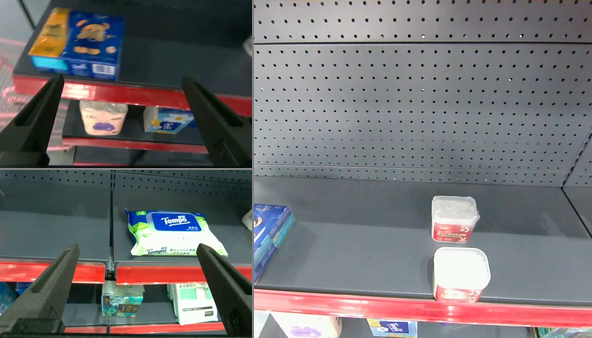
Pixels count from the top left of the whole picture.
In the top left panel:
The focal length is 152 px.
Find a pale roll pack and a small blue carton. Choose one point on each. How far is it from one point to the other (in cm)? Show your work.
Pale roll pack: at (102, 118), depth ≈ 56.3 cm
Small blue carton: at (168, 120), depth ≈ 58.1 cm
Gap across the image ≈ 25.0 cm
Depth gap = 58.1 − 56.3 = 1.8 cm
Straight-line distance = √(gap across the image² + depth gap²) = √(25.0² + 1.8²) = 25.1 cm
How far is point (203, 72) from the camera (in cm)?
34.6
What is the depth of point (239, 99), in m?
0.312
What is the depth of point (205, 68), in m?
0.352
